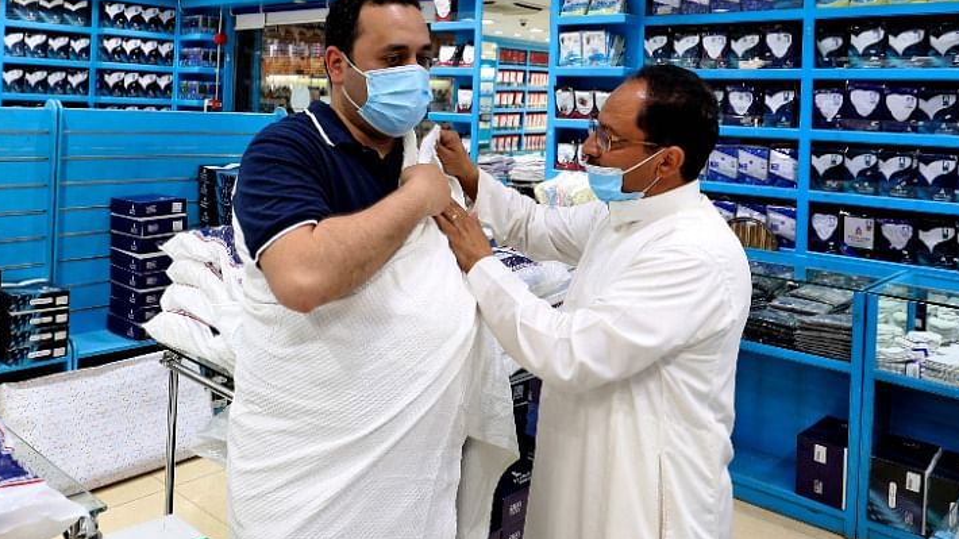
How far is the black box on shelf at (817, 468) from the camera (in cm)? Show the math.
Opposite edges: (828, 416), (823, 504)
True size ≈ 38.3 cm
Apparent size = √((828 − 823)² + (504 − 416)²) = 88 px
Focal length ≈ 900 px
Depth = focal length × true size ÷ apparent size = 900 × 38.3 ÷ 88 = 391.7 cm
